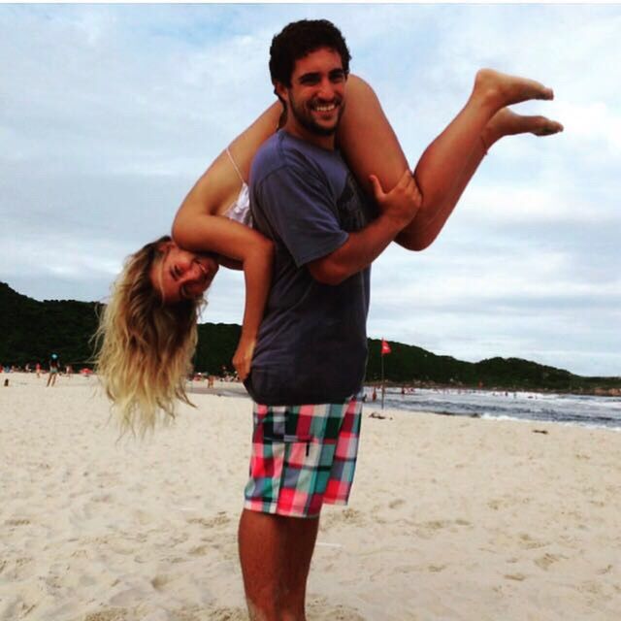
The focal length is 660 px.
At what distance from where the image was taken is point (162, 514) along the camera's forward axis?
18.2ft

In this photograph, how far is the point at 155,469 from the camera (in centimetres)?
782

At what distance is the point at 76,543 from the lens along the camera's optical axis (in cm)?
446

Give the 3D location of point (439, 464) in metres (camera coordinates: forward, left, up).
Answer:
(9.53, -1.86, -2.23)

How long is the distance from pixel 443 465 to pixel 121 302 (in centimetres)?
802

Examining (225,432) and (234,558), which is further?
(225,432)

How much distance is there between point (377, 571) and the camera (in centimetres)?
403

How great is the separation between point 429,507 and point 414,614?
9.99 feet

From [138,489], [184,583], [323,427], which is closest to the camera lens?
[323,427]

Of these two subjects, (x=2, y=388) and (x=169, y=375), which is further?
(x=2, y=388)

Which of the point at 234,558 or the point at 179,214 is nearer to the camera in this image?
the point at 179,214

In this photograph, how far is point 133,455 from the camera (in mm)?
8766

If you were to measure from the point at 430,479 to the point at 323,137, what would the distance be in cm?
685

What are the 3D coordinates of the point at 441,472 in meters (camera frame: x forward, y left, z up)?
(8.75, -1.74, -2.15)

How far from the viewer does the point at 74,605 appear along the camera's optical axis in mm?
3297

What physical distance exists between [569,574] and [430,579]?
0.95 m

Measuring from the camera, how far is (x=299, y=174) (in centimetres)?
168

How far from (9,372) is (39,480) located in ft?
166

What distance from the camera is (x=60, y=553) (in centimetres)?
422

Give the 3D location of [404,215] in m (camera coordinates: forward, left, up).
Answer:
(1.70, -0.24, 0.24)

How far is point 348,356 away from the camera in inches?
74.4

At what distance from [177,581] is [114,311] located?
6.99 ft

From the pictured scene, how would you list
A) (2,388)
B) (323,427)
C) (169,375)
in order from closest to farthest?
(323,427) → (169,375) → (2,388)
